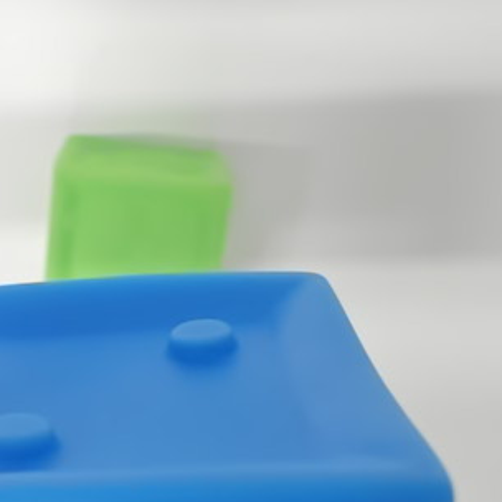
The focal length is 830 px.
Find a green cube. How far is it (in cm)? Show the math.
Pixel: (139, 207)
Edges: (51, 206), (227, 217)
Span in pixels = √((227 - 51)² + (217 - 206)²) = 176 px
Actual span ≈ 5.4 cm
Distance from the camera = focal length × actual span / span in pixels = 830 × 5.4 / 176 = 25.5 cm
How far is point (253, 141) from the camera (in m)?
0.296
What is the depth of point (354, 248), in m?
0.307
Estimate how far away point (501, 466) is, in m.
0.332
